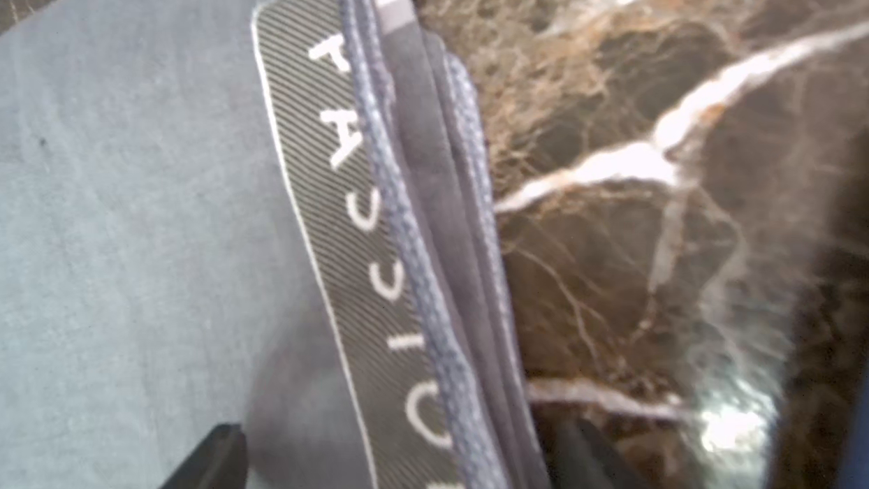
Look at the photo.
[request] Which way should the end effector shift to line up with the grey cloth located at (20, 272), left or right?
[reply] left
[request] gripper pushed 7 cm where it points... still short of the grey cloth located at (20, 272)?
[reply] no
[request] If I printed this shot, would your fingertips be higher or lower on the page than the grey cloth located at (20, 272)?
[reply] lower
